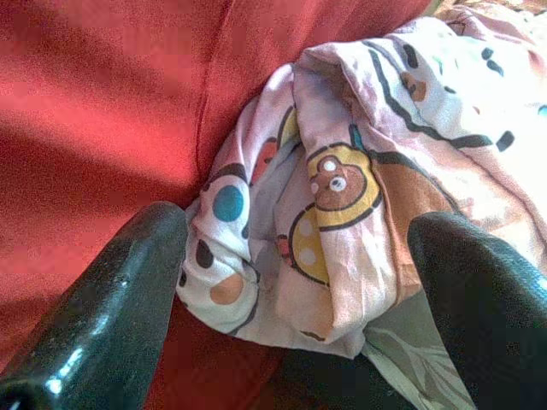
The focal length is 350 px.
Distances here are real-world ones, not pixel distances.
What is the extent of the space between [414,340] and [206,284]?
20.2 cm

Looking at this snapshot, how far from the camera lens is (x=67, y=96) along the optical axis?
0.124 m

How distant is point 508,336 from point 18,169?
154mm

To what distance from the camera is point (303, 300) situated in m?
0.262

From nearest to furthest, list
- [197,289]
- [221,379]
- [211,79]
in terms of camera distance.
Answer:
[211,79] → [197,289] → [221,379]

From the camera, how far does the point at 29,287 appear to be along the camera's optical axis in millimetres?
161

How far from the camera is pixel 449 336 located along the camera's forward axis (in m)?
0.082

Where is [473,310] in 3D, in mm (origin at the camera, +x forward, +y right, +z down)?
(72, 43, 22)

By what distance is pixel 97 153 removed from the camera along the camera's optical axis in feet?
0.494

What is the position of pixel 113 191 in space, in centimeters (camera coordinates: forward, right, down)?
(18.0, -8.6, -0.8)

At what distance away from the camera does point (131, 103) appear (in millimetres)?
158

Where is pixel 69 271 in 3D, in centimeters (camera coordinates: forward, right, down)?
(18.0, -10.9, 3.5)

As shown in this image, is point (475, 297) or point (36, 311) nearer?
point (475, 297)

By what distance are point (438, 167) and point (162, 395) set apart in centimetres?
34.9

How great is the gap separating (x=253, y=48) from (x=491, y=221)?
0.699ft

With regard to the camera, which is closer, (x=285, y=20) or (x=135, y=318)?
(x=135, y=318)

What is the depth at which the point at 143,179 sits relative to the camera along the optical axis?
0.199 metres

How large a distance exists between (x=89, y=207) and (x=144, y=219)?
0.350 ft

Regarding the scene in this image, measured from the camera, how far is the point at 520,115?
31.1 cm

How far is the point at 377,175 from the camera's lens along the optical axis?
0.851 feet

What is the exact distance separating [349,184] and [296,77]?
115 millimetres

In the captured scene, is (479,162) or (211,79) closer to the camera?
(211,79)

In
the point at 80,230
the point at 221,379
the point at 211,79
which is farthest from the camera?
the point at 221,379
